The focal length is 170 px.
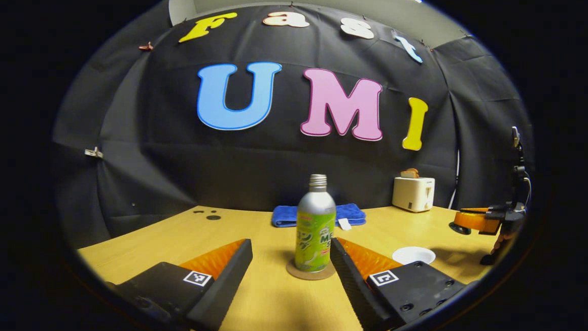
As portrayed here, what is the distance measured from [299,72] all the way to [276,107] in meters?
0.198

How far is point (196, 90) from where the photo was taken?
1.645 feet

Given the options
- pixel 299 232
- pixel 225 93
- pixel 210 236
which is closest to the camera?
pixel 299 232

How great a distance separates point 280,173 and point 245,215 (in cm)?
24.0

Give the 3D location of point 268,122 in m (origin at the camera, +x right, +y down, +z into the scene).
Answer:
(-0.092, -0.178, 0.569)

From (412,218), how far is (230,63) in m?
1.051

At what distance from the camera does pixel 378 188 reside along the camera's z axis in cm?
69.5

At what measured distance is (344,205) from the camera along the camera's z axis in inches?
26.36

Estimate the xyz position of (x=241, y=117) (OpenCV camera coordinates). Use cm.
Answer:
(-19.2, -19.8, 54.5)

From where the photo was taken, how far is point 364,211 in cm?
68.4

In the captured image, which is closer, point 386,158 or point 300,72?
point 300,72

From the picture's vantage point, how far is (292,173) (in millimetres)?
625

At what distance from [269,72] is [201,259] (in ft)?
2.175

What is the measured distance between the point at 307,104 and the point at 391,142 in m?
0.437

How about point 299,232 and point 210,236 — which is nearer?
point 299,232

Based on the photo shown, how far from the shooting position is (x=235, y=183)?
60.6 cm

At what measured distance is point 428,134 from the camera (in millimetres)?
688

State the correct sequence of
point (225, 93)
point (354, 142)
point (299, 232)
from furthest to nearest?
point (354, 142)
point (225, 93)
point (299, 232)

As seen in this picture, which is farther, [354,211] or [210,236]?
[354,211]

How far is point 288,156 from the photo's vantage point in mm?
609

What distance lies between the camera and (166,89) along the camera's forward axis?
472 millimetres

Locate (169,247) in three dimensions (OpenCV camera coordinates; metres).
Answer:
(-0.301, 0.227, 0.257)

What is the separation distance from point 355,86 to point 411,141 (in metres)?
0.431
